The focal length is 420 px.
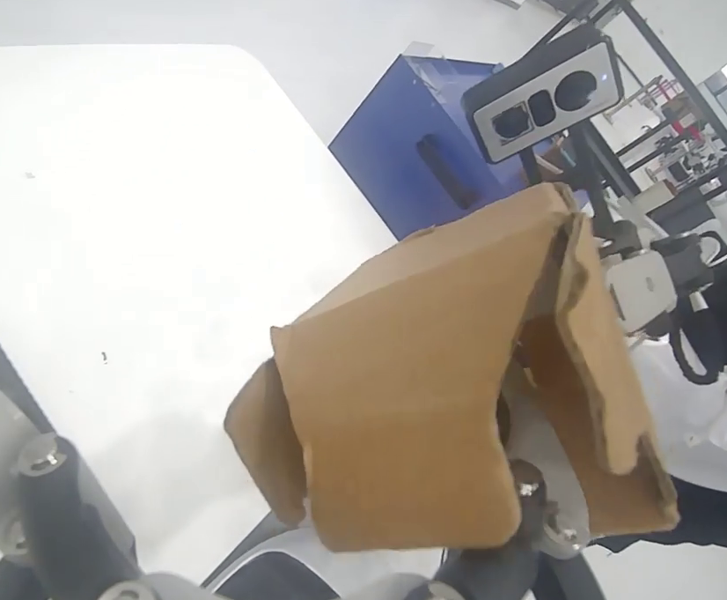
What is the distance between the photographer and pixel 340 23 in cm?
284.6

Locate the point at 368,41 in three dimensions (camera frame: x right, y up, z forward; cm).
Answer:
(2.6, 171.3, 296.1)

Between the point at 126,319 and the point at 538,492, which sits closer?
the point at 538,492

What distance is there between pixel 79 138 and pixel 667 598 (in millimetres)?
3084

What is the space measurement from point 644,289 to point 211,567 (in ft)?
1.18

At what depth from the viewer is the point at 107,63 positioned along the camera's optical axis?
521 mm

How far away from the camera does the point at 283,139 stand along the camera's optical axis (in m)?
0.69

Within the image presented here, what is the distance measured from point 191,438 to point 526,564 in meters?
0.35

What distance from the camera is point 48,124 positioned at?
0.42 meters

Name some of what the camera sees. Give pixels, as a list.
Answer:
- carton (409, 392)

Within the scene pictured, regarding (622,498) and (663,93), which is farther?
(663,93)

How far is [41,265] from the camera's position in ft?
1.14

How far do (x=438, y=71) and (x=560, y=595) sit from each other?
87.4cm

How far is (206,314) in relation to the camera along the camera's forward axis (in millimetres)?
439

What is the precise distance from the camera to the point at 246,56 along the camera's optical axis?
734mm

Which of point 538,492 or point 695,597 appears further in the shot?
point 695,597

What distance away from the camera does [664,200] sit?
1.72 meters

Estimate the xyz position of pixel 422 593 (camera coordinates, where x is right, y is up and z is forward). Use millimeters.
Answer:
(9, -44, 60)
